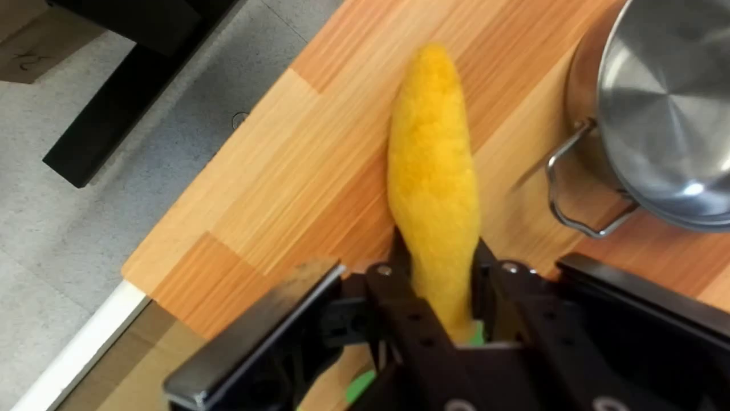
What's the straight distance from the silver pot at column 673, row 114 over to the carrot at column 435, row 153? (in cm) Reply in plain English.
About 10.3 centimeters, straight-line.
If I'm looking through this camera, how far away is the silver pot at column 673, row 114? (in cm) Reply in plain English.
16.7 centimeters.
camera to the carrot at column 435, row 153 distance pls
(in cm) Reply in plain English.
It's roughly 14.3 centimeters from the lens.
